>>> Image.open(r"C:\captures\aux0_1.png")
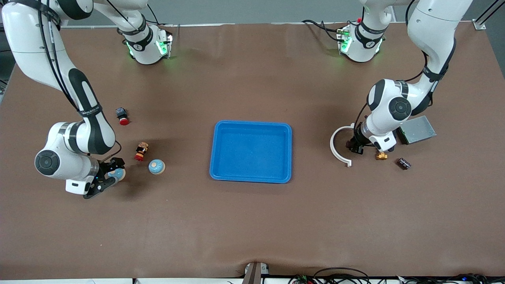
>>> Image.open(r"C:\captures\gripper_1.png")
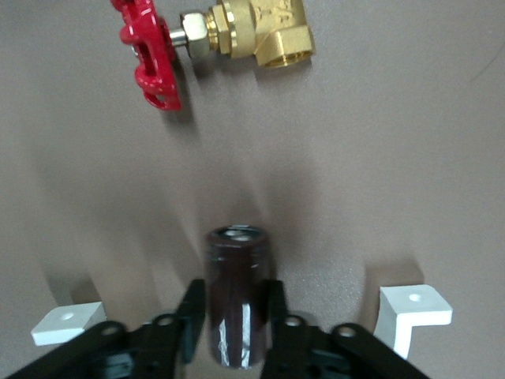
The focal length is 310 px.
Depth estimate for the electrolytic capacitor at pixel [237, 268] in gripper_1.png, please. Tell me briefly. Looks like 5.2 inches.
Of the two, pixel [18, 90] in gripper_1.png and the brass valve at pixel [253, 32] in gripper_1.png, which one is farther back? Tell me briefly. Pixel [18, 90] in gripper_1.png is more distant.
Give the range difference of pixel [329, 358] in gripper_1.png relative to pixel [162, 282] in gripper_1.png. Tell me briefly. Just about -2.4 inches.
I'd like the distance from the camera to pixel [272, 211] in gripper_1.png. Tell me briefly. Somewhere near 6.2 inches.
